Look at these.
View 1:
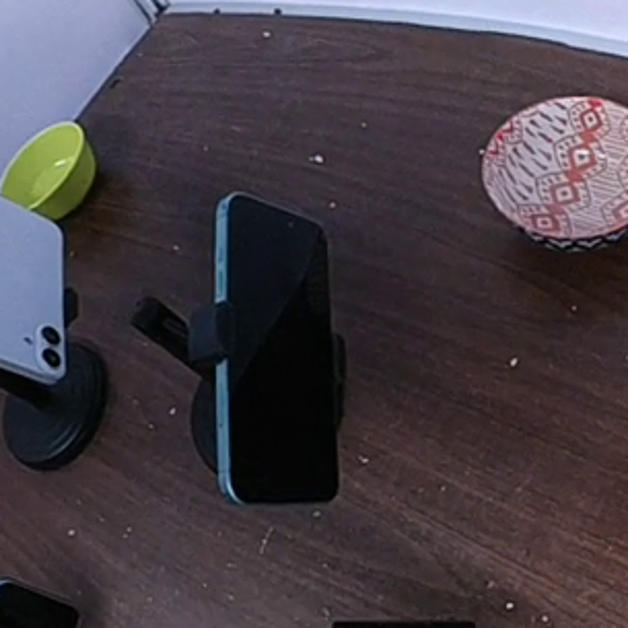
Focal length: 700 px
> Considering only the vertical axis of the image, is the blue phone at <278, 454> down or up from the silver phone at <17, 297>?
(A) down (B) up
A
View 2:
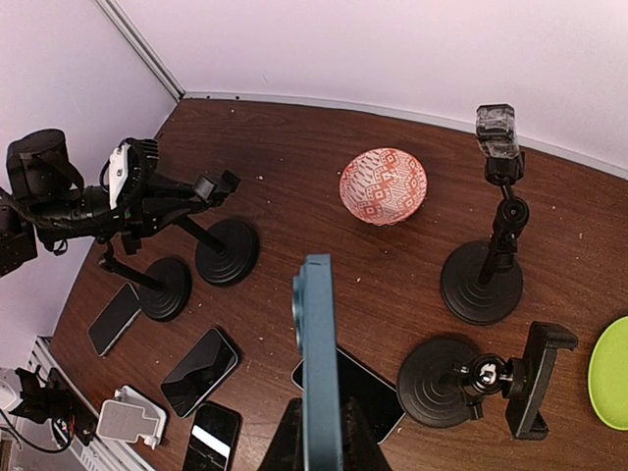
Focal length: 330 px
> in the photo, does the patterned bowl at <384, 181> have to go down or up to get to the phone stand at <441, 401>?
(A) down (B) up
A
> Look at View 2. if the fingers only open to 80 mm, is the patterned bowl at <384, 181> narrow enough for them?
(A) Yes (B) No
B
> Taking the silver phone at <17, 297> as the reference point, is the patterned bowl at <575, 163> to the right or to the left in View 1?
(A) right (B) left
A
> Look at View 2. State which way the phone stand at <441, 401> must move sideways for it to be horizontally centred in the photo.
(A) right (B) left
B
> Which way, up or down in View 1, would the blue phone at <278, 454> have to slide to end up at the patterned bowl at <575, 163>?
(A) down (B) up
B
